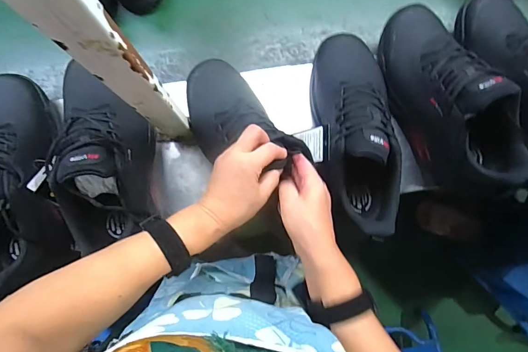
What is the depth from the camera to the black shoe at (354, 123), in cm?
48.7
